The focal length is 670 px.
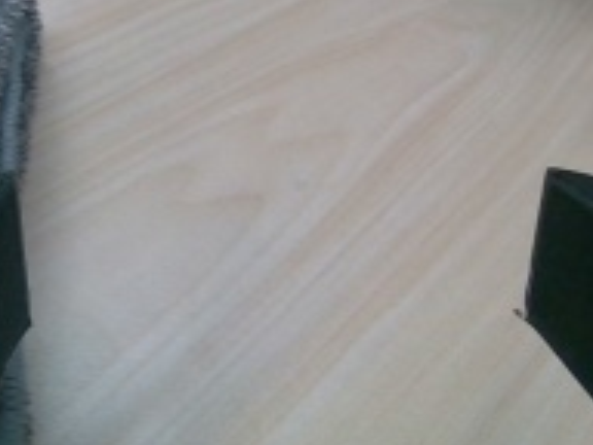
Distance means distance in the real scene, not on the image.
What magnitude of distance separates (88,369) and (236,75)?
0.11m

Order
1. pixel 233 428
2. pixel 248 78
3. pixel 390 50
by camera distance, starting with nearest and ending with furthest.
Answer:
pixel 233 428 → pixel 248 78 → pixel 390 50

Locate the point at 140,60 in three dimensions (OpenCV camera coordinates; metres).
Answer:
(-0.052, -0.054, 0.215)

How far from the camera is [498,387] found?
19.0 centimetres

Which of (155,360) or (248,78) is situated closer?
(155,360)

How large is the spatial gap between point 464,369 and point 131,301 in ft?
0.30

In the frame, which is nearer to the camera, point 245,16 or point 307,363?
point 307,363

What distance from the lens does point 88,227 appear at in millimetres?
177

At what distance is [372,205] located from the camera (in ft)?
0.69

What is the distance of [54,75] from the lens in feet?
0.66

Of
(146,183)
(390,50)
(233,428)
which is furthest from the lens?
(390,50)

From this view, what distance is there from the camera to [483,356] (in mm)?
195

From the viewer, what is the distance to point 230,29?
9.26 inches

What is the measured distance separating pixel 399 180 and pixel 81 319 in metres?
0.11

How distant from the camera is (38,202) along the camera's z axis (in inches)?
6.96

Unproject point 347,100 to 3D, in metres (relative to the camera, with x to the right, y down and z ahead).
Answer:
(0.017, -0.042, 0.233)

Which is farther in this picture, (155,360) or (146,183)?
(146,183)

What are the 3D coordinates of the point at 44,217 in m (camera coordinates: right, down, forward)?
(-0.068, -0.001, 0.175)

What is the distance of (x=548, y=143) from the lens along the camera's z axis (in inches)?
9.88

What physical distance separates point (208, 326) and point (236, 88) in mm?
85

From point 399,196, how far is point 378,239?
0.063 ft

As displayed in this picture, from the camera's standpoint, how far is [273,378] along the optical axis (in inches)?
6.77

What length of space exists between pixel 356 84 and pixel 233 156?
0.06 m
